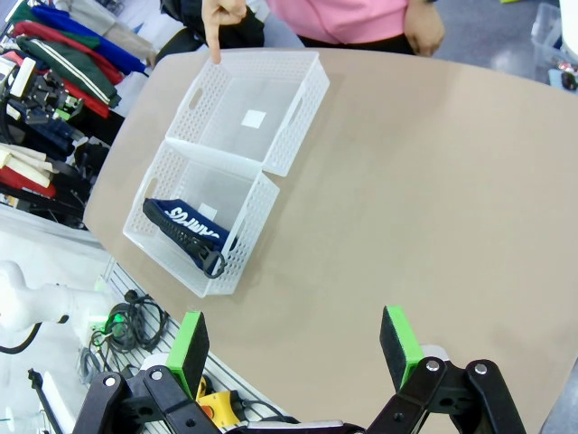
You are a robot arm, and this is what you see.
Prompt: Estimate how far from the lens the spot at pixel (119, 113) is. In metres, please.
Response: Around 1.921 m.

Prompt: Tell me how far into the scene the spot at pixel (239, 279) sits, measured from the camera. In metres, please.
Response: Somewhere near 0.533 m.

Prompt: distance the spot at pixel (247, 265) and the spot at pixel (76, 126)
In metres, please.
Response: Around 1.802 m, point to point.

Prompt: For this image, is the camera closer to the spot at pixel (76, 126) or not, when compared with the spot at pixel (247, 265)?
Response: nope

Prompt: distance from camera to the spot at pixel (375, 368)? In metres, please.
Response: About 0.387 m.

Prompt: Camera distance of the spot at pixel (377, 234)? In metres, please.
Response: Somewhere near 0.437 m.

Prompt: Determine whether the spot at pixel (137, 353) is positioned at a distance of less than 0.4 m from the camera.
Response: nope

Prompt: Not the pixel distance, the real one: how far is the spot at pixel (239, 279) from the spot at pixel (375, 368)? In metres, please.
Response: They're about 0.259 m apart.

